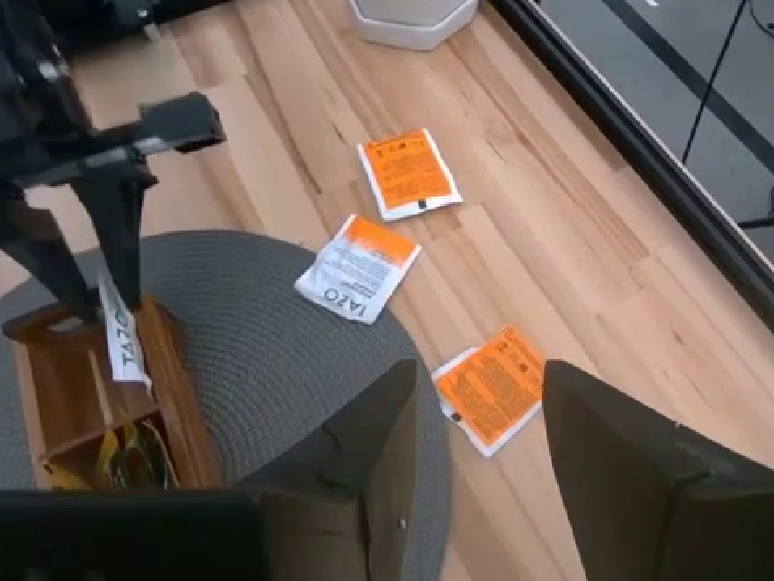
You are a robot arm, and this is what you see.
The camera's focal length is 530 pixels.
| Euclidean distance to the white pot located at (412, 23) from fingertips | 44.6 centimetres |
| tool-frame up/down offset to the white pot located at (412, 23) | 11.9 centimetres up |
